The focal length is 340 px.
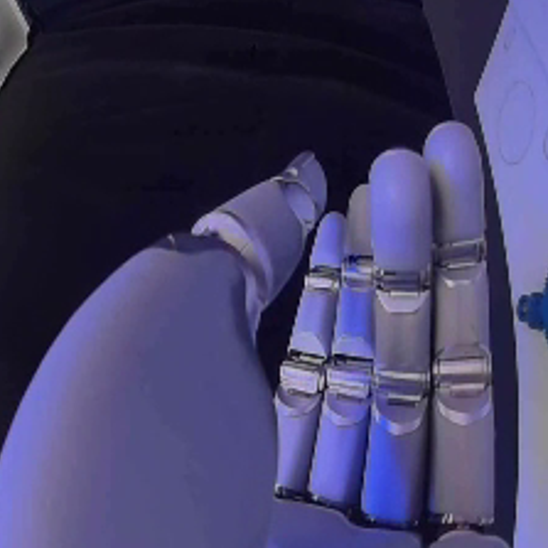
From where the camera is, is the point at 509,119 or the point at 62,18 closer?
the point at 509,119

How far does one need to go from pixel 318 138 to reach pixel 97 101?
0.703 metres

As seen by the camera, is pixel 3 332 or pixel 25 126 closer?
pixel 3 332

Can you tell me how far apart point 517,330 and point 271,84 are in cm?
75.7

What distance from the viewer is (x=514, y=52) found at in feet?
0.792

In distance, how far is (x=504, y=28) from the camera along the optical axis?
0.253 m

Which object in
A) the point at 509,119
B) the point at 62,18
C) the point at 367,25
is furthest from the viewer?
the point at 62,18

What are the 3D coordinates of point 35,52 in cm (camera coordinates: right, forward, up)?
(-107.2, 117.5, 84.9)

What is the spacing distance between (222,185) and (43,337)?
19.36 inches

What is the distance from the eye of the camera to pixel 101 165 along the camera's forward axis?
0.798m

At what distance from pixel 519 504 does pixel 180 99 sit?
0.948 meters

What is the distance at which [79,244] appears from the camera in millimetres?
711

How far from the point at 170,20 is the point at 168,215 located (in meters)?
0.712

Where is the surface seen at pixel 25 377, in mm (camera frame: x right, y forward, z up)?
(-552, 598, -179)

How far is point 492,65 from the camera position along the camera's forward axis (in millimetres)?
286

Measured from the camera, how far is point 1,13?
1.114 meters

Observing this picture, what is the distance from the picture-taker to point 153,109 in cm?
85.0

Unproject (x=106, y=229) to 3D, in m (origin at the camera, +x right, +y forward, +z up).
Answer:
(-0.387, 0.714, 0.087)

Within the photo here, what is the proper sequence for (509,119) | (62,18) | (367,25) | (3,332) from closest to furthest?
1. (509,119)
2. (3,332)
3. (367,25)
4. (62,18)

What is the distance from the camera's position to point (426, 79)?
2.604 ft

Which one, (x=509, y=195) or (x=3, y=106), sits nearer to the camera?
(x=509, y=195)

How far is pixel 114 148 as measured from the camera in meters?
0.815

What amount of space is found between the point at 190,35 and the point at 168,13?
20.3 centimetres
